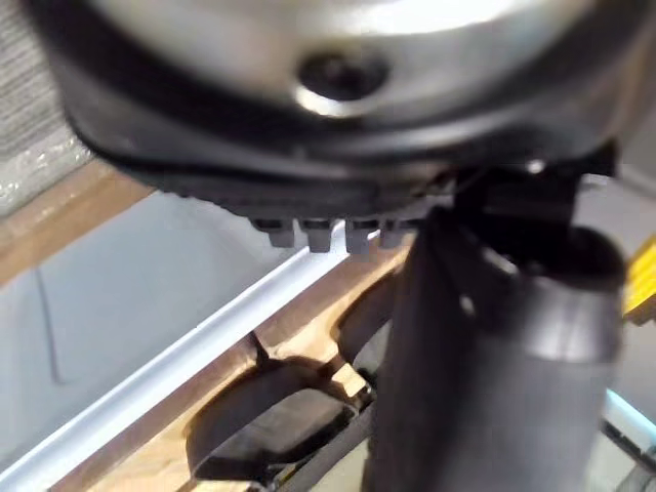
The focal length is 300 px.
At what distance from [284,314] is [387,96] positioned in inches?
11.34

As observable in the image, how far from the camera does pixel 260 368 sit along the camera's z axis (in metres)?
0.320

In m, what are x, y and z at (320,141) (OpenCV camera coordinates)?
(-0.003, -0.019, 0.048)

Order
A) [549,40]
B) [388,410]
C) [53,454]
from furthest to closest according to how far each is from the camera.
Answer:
1. [53,454]
2. [388,410]
3. [549,40]

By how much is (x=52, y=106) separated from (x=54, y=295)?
0.363 m

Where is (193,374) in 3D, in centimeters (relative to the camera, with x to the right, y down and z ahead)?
(-13.6, 10.2, 28.2)

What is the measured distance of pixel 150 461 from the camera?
0.319 m

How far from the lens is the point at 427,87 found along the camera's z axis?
4.4 cm

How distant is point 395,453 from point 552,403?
0.036 metres

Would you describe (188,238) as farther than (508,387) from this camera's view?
Yes

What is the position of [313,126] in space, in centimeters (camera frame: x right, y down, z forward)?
(-0.4, -2.1, 4.7)

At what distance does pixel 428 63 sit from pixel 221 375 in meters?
0.332

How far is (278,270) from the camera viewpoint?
0.950 ft

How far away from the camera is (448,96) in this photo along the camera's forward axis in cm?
4.4

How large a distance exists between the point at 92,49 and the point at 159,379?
299 millimetres

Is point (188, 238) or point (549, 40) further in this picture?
point (188, 238)

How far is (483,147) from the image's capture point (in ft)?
0.159

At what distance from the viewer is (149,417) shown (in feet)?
0.979

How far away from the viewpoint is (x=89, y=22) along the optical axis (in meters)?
0.040

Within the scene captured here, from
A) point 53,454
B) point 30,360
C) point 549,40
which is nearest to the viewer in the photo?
point 549,40

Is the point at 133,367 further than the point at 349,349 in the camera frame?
No

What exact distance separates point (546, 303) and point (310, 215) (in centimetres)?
5.3

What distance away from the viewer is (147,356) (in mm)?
278
